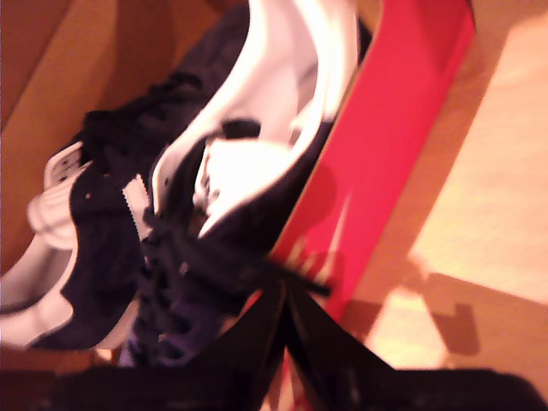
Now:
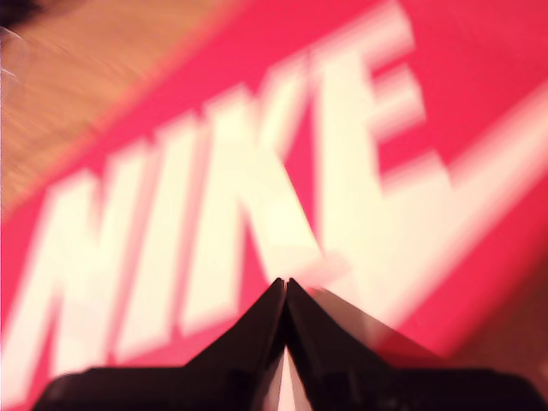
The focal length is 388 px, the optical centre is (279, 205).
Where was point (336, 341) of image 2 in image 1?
on the gripper
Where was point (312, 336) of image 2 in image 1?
on the gripper
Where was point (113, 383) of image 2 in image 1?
on the gripper
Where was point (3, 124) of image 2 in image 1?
out of view
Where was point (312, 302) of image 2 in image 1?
on the gripper
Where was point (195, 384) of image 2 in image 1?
on the gripper
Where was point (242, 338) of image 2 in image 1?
on the gripper
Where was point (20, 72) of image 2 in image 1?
out of view
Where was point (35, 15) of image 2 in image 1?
out of view
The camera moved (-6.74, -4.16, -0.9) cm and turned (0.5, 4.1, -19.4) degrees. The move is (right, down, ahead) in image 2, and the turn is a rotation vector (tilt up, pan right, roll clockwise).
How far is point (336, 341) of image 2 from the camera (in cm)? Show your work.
Match in image 1: it moves with the camera, so can't triangulate
Depth by eye ~ 8.9 cm
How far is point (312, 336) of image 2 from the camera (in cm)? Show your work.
Match in image 1: it moves with the camera, so can't triangulate
Depth by eye ~ 9.2 cm
